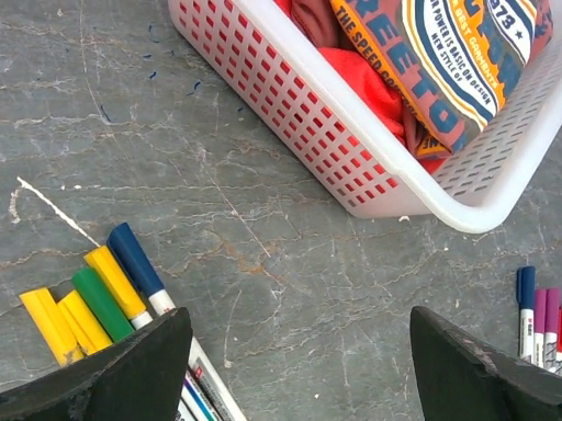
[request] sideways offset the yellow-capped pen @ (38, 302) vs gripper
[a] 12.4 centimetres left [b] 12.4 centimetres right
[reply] a
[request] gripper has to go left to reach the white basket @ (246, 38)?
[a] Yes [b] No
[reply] a
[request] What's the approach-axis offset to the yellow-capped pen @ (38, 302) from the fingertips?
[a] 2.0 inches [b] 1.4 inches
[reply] b
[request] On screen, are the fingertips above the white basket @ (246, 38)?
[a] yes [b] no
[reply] b
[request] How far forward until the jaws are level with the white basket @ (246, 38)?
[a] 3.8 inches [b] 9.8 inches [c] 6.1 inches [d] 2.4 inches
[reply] c
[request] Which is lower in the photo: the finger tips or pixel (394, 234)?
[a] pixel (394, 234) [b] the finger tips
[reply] b
